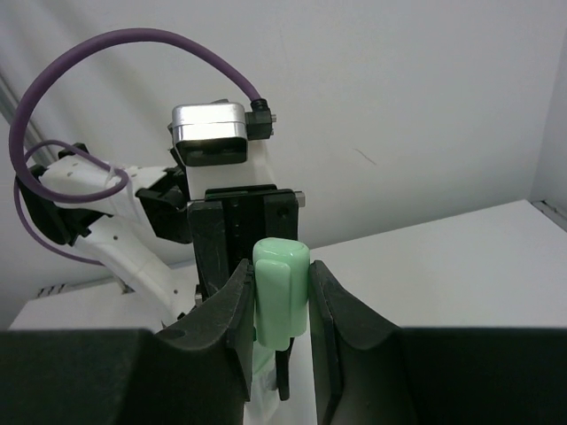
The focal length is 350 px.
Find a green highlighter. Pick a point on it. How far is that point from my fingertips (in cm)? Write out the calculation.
Where the fingertips would meet: pixel (283, 269), depth ≈ 14.9 cm
Green highlighter: pixel (280, 258), depth ≈ 13.0 cm
Forward = object depth - fingertip depth = 13.0 - 14.9 = -1.9 cm
Right of the fingertips ≈ -0.1 cm
Down from the fingertips ≈ -0.7 cm
Straight-line distance = sqrt(forward^2 + right^2 + down^2) = sqrt((-1.9)^2 + (-0.1)^2 + (-0.7)^2) = 2.0 cm
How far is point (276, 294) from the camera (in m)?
0.133
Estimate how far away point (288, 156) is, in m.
0.816
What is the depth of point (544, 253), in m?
0.682
